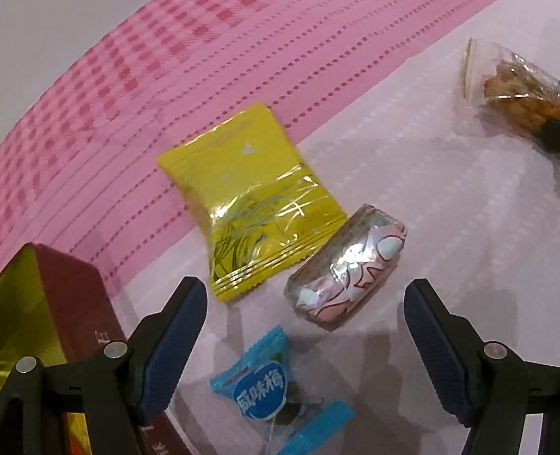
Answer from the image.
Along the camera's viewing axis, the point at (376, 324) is 138 millimeters out.
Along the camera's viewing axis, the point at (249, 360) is 141 millimeters out.
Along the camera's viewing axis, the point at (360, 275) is 117 millimeters out.
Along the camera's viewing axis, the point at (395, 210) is 152 millimeters out.
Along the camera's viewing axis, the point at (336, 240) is 125 millimeters out.
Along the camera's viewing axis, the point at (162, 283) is 175 millimeters out.
